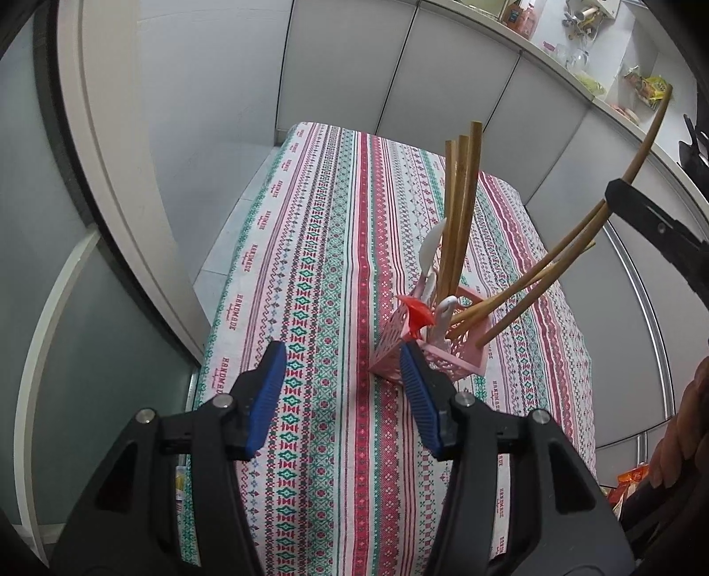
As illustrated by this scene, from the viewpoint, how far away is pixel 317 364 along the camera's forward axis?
0.288 metres

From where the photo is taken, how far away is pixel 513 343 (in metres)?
0.371

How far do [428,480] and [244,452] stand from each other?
272 mm

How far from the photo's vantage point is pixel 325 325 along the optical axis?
0.317m

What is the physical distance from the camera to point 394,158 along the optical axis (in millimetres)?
572

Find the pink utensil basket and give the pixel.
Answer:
(448, 349)

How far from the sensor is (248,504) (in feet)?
0.613

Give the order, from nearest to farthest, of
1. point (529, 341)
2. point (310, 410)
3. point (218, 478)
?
point (218, 478)
point (310, 410)
point (529, 341)

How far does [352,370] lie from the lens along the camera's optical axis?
0.293 metres

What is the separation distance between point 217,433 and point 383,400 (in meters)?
0.249

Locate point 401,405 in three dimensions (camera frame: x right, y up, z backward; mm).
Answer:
(63, -136, -281)

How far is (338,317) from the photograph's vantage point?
1.072 feet

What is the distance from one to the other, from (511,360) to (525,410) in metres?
0.083

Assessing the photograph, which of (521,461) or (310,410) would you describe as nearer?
(521,461)

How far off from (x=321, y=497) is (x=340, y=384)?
0.127 metres

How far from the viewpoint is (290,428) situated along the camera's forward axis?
0.241 m

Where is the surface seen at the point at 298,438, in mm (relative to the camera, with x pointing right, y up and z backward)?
(-45, -153, -238)
